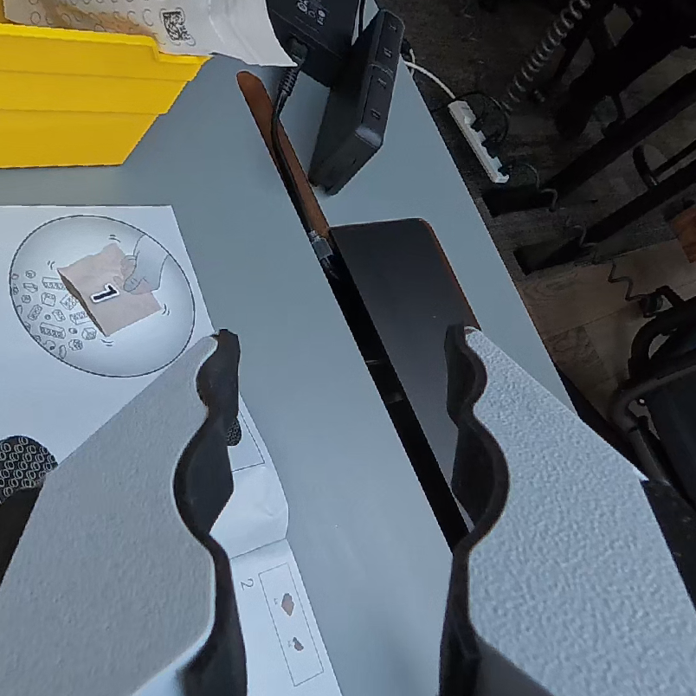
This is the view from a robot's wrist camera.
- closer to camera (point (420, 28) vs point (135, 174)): Point (135, 174).
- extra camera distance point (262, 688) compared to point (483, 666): 24 centimetres.
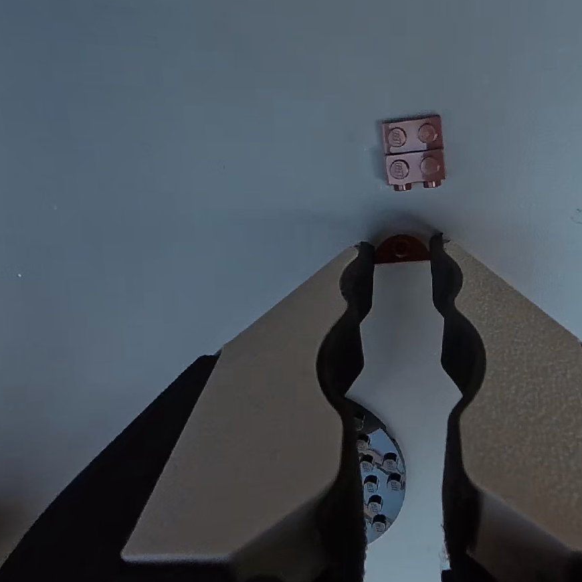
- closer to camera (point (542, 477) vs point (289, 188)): Point (542, 477).
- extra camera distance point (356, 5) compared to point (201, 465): 6 centimetres.
